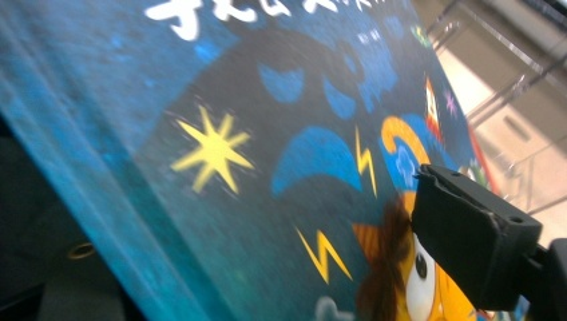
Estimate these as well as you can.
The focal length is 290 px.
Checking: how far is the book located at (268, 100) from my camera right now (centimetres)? About 7.3 cm from the camera.
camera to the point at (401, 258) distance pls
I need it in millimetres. Estimated at 85 mm.
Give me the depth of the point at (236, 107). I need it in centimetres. Maybe 6.6 cm.
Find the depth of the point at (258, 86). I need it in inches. Approximately 2.9 in.
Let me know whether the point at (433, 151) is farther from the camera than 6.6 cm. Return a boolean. True
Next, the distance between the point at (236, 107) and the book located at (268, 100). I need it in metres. It comes to 0.011 m.
